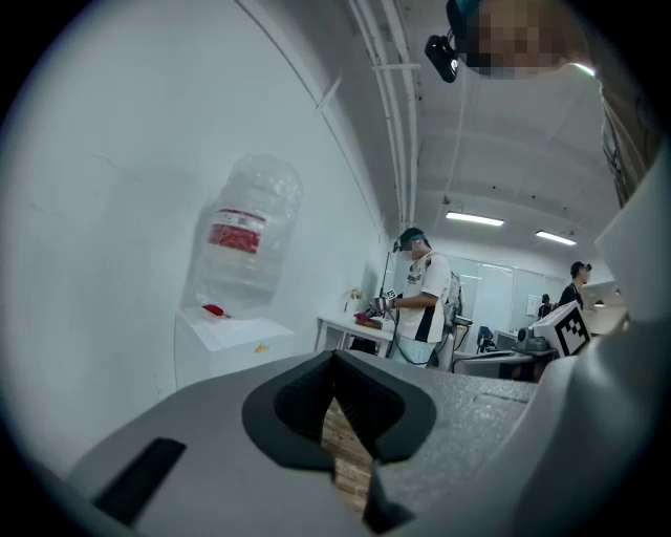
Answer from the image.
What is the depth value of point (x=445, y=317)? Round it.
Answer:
Approximately 1.00 m
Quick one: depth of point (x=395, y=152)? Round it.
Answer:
Approximately 1.61 m
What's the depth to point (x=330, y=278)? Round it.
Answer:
Approximately 1.39 m
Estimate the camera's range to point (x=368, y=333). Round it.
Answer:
Approximately 1.11 m
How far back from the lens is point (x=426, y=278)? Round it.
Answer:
Approximately 1.02 m
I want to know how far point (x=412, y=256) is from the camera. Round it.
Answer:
Approximately 1.24 m
